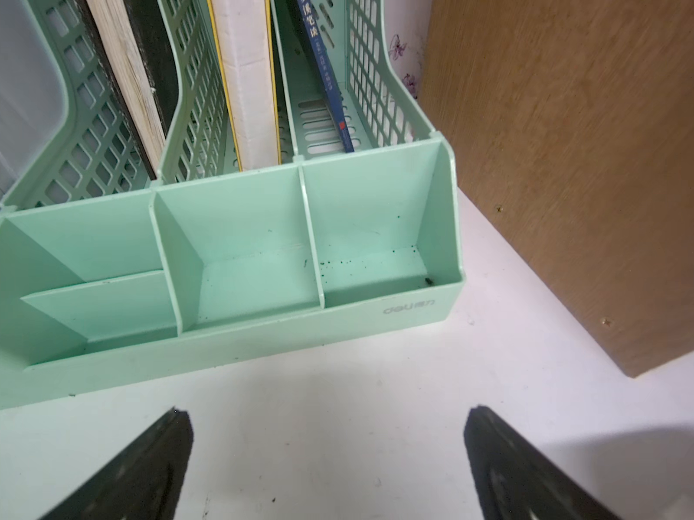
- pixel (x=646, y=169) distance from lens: 14.1cm.
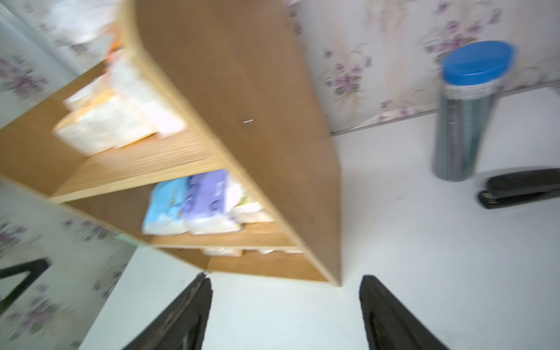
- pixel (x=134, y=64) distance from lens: 9.1cm.
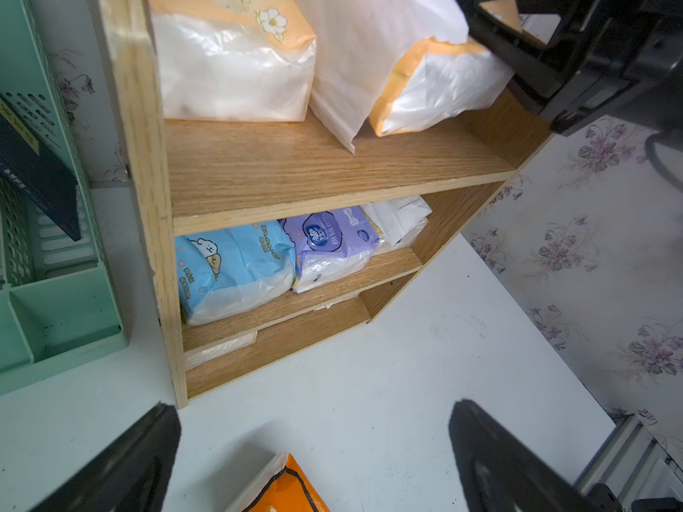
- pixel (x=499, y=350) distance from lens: 61.6cm.
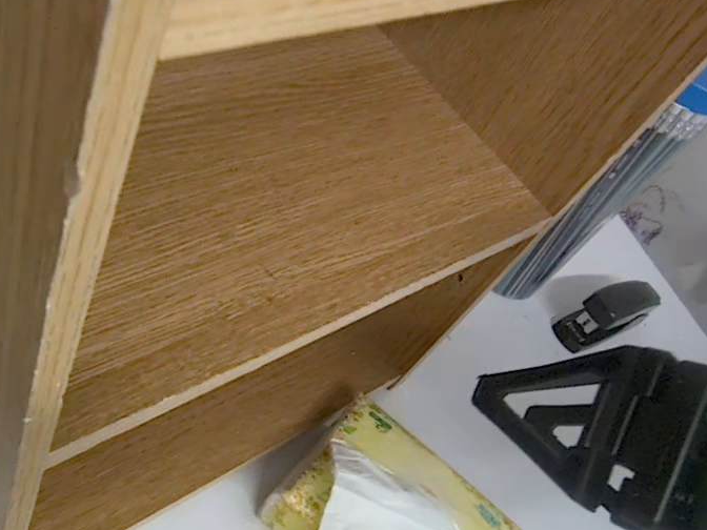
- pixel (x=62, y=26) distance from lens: 11.2cm.
